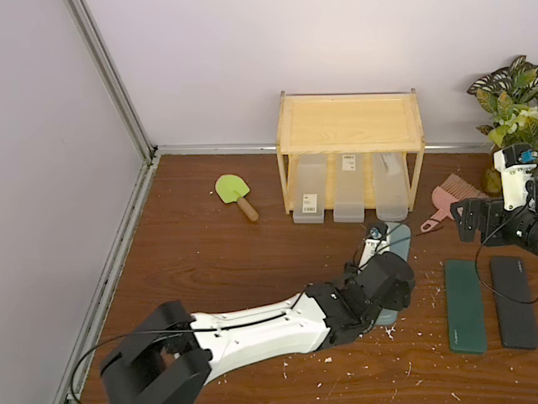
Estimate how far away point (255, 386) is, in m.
0.85
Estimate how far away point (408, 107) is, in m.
1.02
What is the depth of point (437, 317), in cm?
93.2
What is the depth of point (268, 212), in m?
1.08
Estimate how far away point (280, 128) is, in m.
0.97
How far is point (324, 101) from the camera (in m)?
1.04
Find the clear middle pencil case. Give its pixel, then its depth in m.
(348, 170), 1.134 m
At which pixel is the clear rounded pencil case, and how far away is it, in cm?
(390, 171), 114.6 cm
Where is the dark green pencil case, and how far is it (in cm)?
(465, 315), 90.3 cm
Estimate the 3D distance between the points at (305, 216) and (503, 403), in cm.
54.4
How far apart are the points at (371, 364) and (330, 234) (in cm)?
31.0
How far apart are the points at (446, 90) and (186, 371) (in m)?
0.92
